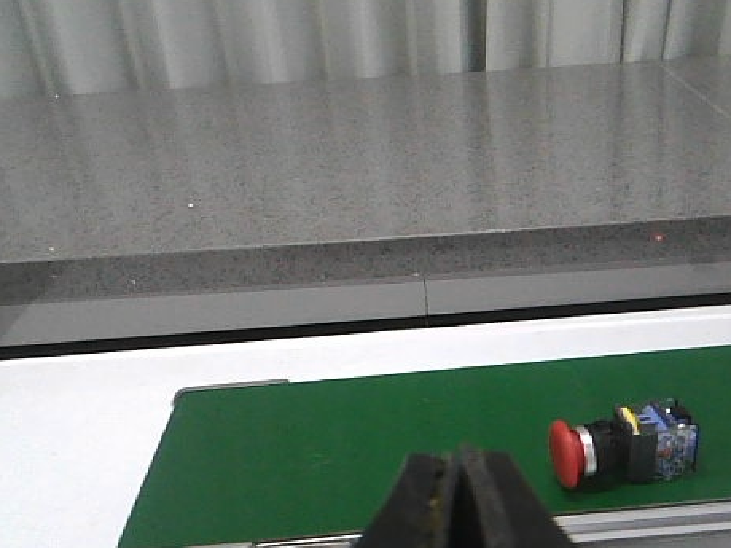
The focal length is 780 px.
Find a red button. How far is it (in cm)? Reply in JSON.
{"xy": [562, 440], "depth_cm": 43.8}
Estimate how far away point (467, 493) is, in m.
0.108
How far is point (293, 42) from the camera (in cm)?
122.5
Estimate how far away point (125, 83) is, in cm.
124.1
